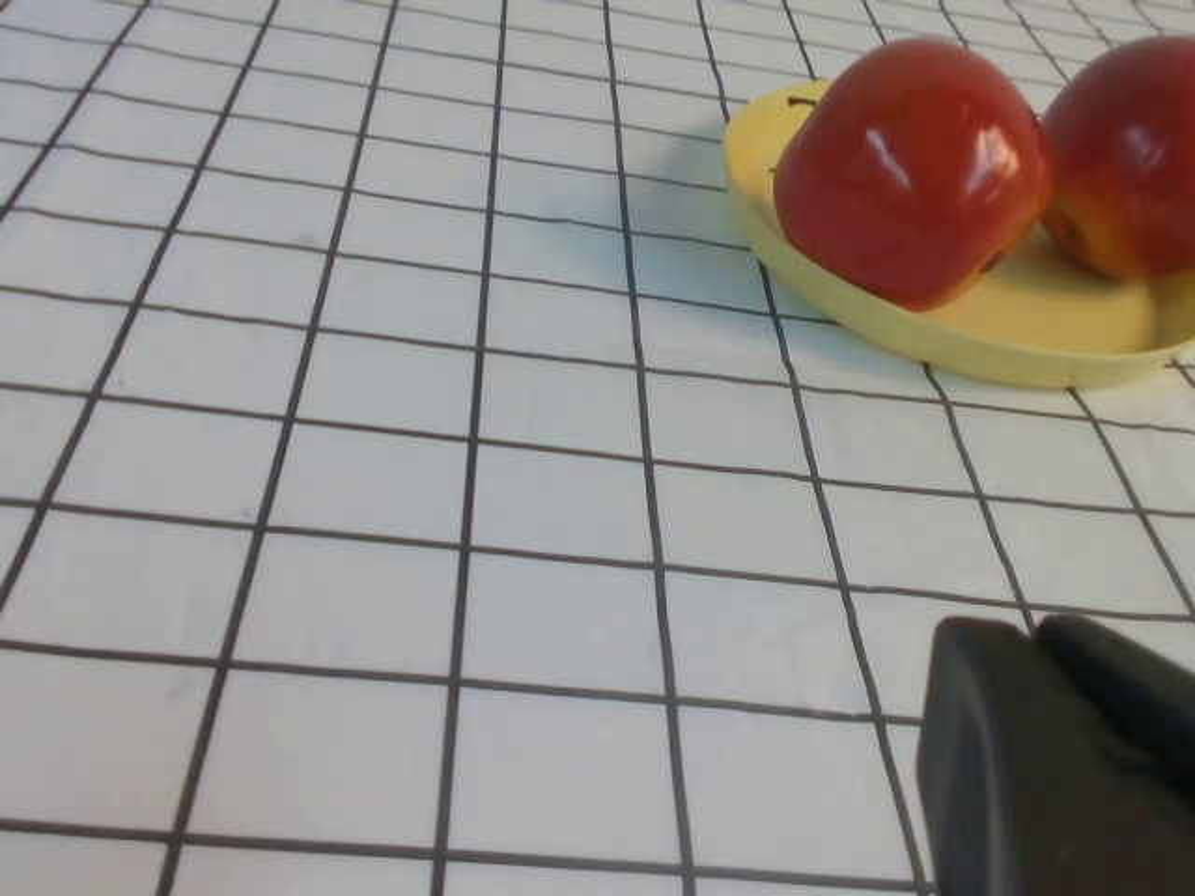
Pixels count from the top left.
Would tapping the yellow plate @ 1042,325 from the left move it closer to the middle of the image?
no
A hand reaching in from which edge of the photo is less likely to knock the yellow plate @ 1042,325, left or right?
left
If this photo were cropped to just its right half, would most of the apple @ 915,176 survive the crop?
yes
